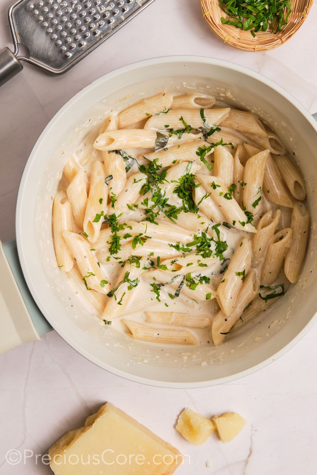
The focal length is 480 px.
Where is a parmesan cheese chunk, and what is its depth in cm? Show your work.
Position in the image: (194, 427)
Endpoints: (179, 416), (208, 437)
Size in the image = √((208 − 179)² + (437 − 416)²) = 36 px
Real size ≈ 2.7 cm
Distance = focal length × real size / size in the image = 480 × 2.7 / 36 = 36.0 cm
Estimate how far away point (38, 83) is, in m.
0.35
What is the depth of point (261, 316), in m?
0.35
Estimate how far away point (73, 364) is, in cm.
36.5
